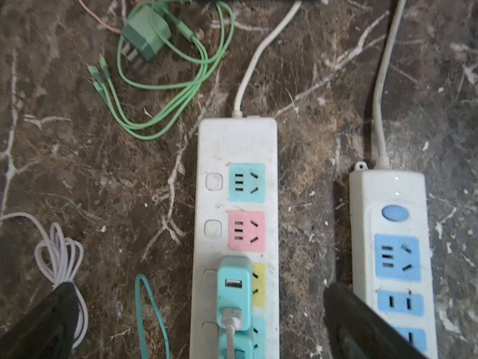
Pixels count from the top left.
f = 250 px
Could you tell me how far to the left or right the white power strip at (236, 194) is from the fingers?

35 mm right

How far forward, along the gripper's axis, is the white power strip at (236, 194) from the tips of the jaws?

135 mm

